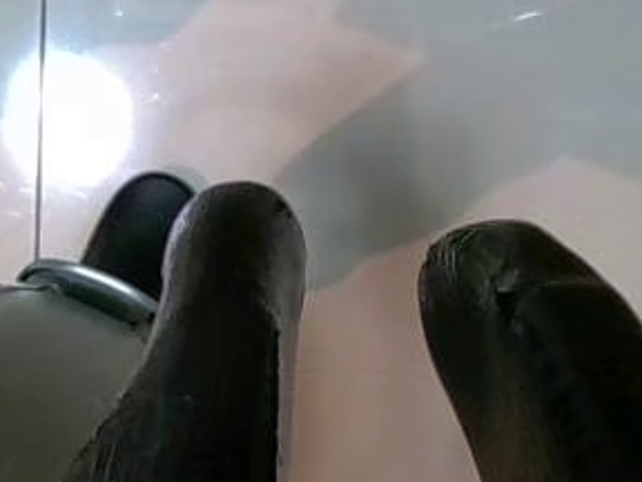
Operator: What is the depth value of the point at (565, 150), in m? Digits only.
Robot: 0.681
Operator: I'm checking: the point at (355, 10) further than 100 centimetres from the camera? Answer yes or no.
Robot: No
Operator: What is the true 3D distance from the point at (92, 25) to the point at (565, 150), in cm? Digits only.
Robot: 35.9
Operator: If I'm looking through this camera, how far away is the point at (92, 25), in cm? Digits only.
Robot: 63.0
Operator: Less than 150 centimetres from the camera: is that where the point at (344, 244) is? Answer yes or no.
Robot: Yes
